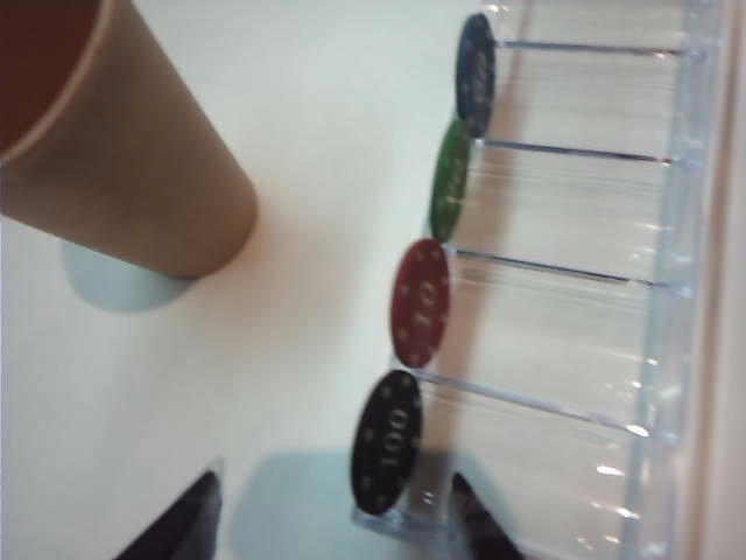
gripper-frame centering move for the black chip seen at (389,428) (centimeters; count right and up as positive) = (1.1, -2.4)
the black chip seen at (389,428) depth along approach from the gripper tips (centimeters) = 4.0
